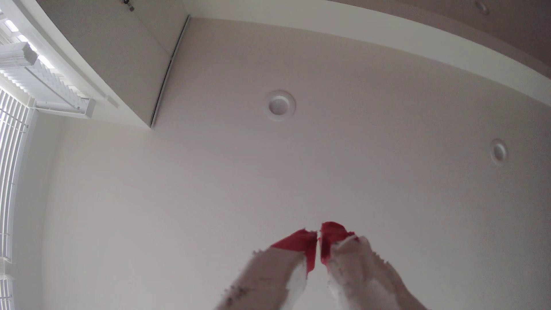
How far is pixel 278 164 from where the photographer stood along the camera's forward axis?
1.141m

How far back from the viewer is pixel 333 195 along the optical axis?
1.121 metres

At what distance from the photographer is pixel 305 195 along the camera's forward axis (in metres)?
1.121

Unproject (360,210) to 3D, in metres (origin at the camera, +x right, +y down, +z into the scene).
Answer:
(0.226, 0.156, 1.110)

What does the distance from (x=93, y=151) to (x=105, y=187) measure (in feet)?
0.500

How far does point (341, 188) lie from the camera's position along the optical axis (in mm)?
1126

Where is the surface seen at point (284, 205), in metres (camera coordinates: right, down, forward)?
(-0.016, 0.137, 1.115)

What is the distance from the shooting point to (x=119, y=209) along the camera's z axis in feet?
3.647

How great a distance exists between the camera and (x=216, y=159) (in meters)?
1.144

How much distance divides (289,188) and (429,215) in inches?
19.04

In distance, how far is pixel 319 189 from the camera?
112.5 cm

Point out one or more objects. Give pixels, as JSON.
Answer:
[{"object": "white ceiling", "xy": [327, 166]}]

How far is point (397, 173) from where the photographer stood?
1135mm

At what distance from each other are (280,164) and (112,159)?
61.6cm
